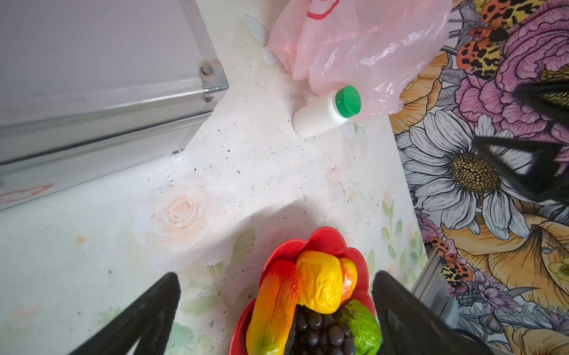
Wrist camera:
Q1. distance camera point 444,190
Measure in inches.
A1. About 22.3 in from the camera.

Q2. What's the distance from my viewpoint to point 270,320? Measure in inches.
A2. Looks like 7.7 in.

Q3. What depth does the camera see point 288,95 at? Measure in inches.
A3. Maybe 13.9 in.

